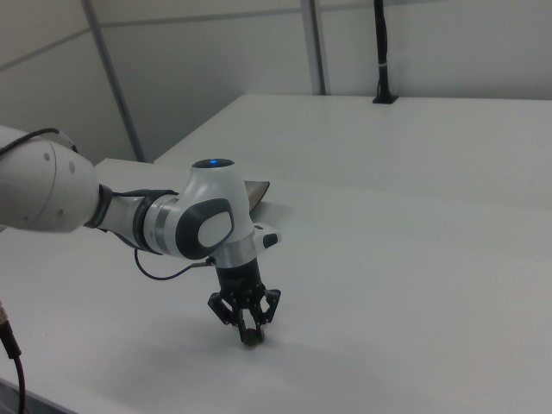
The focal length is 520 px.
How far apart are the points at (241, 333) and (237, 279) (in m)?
0.137
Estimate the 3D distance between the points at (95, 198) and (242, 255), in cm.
30.6
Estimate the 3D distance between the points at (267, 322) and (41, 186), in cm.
50.9
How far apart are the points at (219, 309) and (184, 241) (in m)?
0.237
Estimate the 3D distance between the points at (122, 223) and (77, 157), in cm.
21.6
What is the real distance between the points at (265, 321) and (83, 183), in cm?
46.5
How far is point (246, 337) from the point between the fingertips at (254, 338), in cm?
1.5
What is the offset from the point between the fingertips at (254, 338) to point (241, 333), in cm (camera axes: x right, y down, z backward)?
-2.3, -1.3, 1.5
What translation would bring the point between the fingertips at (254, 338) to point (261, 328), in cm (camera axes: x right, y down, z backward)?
1.5, -2.5, 2.3
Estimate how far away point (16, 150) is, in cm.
55.0
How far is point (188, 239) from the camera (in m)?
0.765
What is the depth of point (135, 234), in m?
0.816
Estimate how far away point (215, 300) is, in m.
0.959
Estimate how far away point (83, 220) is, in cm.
62.6
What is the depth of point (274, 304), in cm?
93.3
